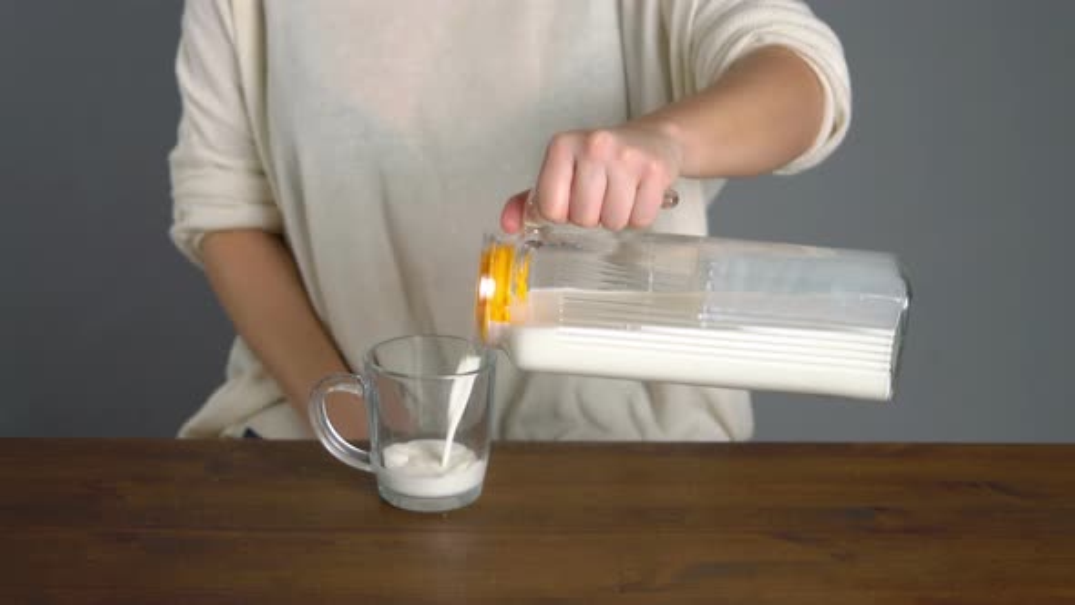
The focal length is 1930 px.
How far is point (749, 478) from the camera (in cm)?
122.5
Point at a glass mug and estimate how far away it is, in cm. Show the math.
Location: (418, 420)
Opposite edges: (398, 338), (440, 511)
Span in the image = √((440 − 398)² + (511 − 338)²) = 178 px
True span ≈ 10.9 cm
Depth = focal length × true span ÷ span in the image = 1930 × 10.9 ÷ 178 = 118.2 cm
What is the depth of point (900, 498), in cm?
120.4
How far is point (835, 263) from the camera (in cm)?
114.6
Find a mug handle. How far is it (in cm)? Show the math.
Location: (325, 423)
Opposite edges: (330, 374), (348, 465)
Span in the image = √((348 − 330)² + (465 − 374)²) = 93 px
True span ≈ 5.8 cm
Depth = focal length × true span ÷ span in the image = 1930 × 5.8 ÷ 93 = 120.4 cm
